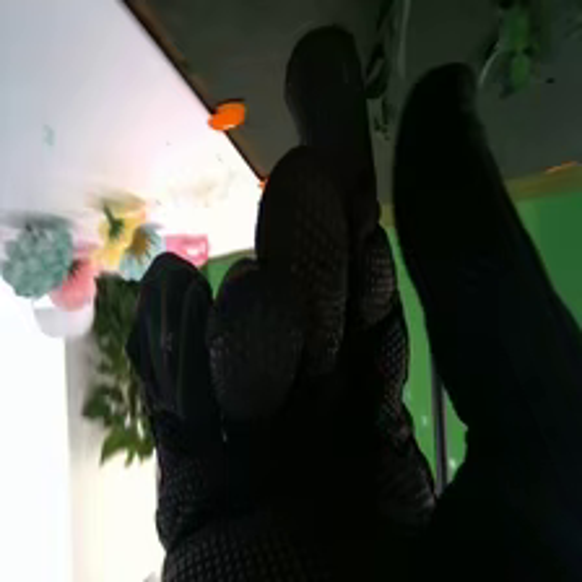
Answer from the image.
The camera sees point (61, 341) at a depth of 2.38 m.
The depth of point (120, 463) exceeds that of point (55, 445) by 0.40 m.
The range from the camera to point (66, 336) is 2.26 m.
